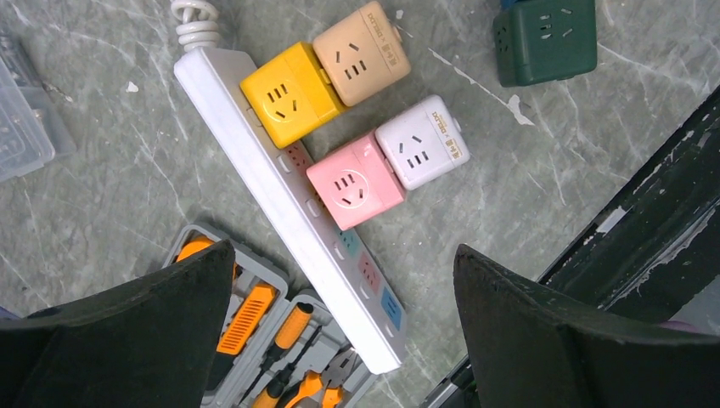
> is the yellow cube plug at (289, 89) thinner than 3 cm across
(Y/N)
N
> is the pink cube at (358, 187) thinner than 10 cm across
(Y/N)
Y
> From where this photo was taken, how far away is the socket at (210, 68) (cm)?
About 25.9 cm
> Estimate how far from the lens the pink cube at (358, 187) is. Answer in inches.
About 11.3 in
